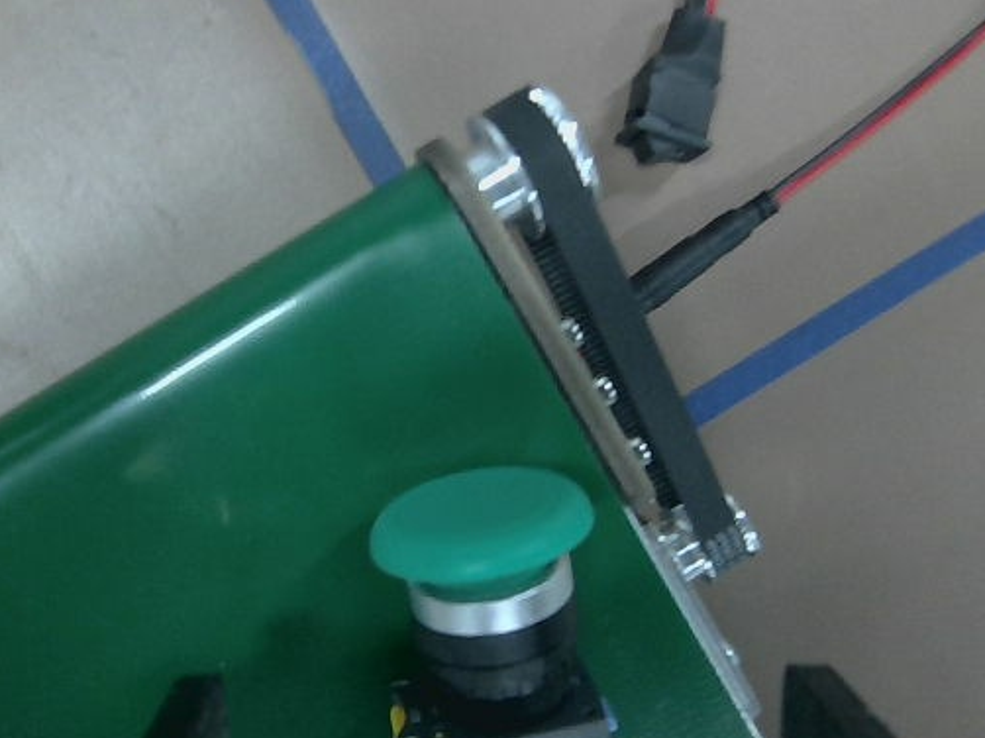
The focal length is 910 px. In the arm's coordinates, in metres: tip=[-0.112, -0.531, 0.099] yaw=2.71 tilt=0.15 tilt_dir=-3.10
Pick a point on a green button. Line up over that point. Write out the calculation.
Green button: at (473, 534)
Where the gripper would land: (489, 676)
Error right in the picture ~ -0.003 m
Error up in the picture ~ 0.025 m
Picture right, in the arm's axes = (cos(yaw), sin(yaw)) = (cos(2.71), sin(2.71)) = (-0.908, 0.418)
Picture up, in the arm's axes = (-sin(yaw), cos(yaw)) = (-0.418, -0.908)
Move = error right * picture right + error up * picture up = -0.003 * (-0.908, 0.418) + 0.025 * (-0.418, -0.908) = (-0.008, -0.024) m
Target = tip + move = (-0.112, -0.531) + (-0.008, -0.024) = (-0.120, -0.555) m
Distance to move = sqrt((-0.008)**2 + (-0.024)**2) = 0.025 m
Lined up already (within 0.02 m)? 0.025 >= 0.02, so no
